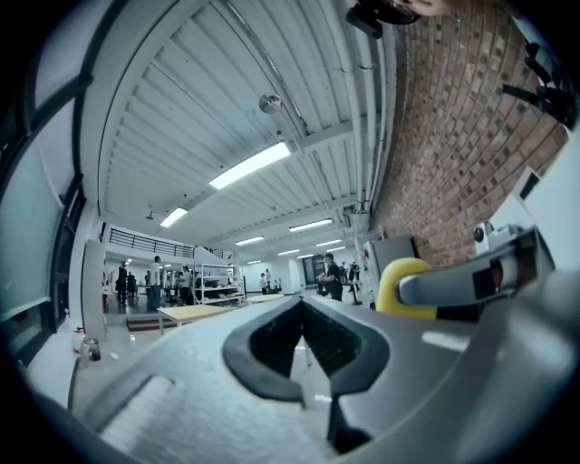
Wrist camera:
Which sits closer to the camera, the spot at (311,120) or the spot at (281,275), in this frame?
The spot at (311,120)

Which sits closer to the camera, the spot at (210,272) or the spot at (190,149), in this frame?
The spot at (190,149)

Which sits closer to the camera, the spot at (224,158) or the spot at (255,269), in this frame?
The spot at (224,158)

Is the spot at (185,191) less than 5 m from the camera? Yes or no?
Yes

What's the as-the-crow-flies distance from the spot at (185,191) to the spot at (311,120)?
2.28 m

